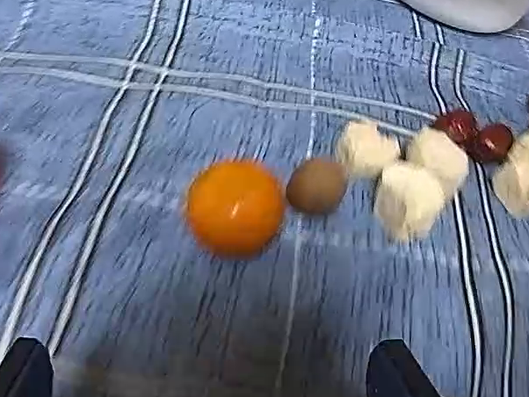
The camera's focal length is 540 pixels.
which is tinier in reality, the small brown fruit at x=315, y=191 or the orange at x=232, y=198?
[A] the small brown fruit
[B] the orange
A
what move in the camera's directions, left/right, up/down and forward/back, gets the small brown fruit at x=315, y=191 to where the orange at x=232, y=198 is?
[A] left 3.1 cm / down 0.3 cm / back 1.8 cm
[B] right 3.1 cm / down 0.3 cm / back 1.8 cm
A
